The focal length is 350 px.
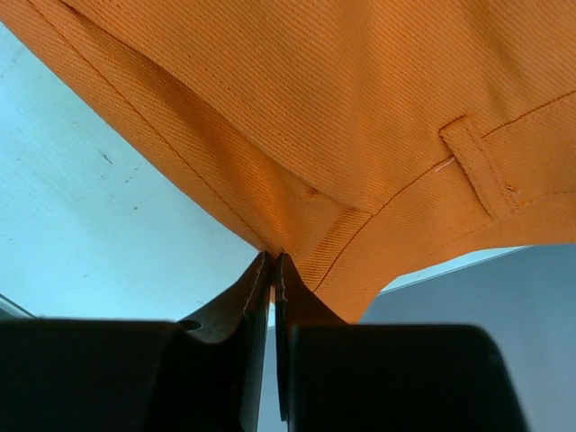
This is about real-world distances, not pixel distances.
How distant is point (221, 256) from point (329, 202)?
77mm

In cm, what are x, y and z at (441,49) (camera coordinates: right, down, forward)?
(5.6, -6.3, 12.7)

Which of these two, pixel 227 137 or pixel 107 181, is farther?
pixel 107 181

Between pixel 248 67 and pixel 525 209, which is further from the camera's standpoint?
pixel 525 209

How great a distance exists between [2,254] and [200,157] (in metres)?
0.15

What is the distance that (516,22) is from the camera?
119mm

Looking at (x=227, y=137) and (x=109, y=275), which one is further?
(x=109, y=275)

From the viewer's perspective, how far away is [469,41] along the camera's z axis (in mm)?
126

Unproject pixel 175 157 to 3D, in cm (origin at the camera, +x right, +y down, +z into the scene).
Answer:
(-4.2, -2.3, 13.0)

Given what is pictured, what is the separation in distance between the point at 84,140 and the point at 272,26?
103 millimetres

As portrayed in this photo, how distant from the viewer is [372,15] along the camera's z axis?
11.7 centimetres

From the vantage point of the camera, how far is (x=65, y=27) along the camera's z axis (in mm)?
108

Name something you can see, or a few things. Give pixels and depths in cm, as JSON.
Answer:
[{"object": "trousers", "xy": [315, 108], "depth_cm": 12.2}]

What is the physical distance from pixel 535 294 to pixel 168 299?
23.4cm

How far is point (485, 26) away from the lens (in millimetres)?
122

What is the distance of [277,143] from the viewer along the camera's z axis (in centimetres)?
12.7

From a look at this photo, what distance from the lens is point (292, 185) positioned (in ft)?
0.49

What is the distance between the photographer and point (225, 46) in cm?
10.9
